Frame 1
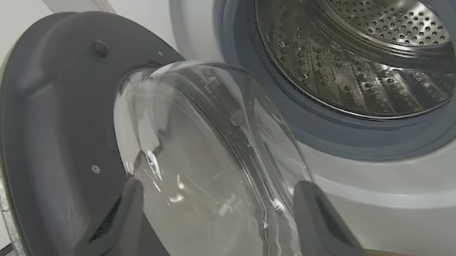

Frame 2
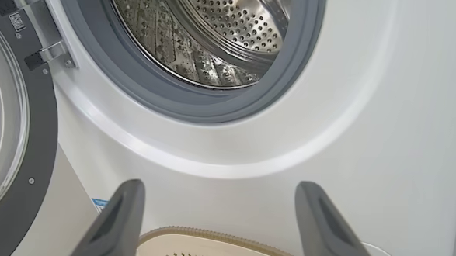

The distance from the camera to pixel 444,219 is 40.2cm.
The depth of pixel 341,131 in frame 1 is 54.0cm.
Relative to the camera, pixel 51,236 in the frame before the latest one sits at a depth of 22.2cm.
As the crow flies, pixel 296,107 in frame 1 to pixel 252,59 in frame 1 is 9.6cm.
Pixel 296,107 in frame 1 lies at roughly 56.7cm from the camera.
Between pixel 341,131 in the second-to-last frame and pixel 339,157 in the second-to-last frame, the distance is 4.1cm.
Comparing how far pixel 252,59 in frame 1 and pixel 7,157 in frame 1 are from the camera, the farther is pixel 252,59 in frame 1.
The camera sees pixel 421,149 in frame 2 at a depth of 37.0cm.
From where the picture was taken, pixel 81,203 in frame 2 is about 87.0cm away.
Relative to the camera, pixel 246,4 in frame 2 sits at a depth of 69.5cm.
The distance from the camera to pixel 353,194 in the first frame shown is 60.0cm.
